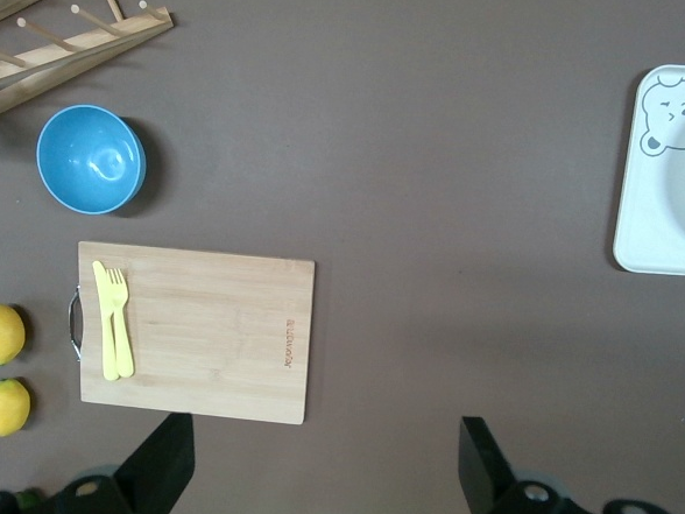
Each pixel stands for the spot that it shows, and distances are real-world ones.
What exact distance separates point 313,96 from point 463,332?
38.1 cm

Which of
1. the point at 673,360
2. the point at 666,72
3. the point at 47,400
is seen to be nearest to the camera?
the point at 666,72

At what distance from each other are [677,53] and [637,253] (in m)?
0.260

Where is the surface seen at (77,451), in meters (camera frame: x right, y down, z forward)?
(-0.402, 0.296, 0.682)

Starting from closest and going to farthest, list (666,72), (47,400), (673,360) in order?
(666,72) < (673,360) < (47,400)

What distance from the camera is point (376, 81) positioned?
59.6 cm

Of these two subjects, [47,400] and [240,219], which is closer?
[240,219]

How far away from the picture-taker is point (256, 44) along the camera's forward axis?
599 mm

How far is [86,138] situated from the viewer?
23.68 inches

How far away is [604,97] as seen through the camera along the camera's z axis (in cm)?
58.2

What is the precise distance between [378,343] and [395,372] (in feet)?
0.164

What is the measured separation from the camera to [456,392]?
2.093ft

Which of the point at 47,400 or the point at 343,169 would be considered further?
the point at 47,400

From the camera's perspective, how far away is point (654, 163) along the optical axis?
586 millimetres

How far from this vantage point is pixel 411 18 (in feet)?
1.917

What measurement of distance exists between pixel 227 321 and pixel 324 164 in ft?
0.833

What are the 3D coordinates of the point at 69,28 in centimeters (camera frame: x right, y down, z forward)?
(-36.1, -30.2, 61.3)

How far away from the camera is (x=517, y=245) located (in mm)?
610

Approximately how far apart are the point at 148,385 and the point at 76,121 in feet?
1.209

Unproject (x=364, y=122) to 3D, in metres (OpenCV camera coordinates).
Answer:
(0.029, -0.177, 0.603)

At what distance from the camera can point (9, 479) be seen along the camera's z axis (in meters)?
0.694

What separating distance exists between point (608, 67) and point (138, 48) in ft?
2.022
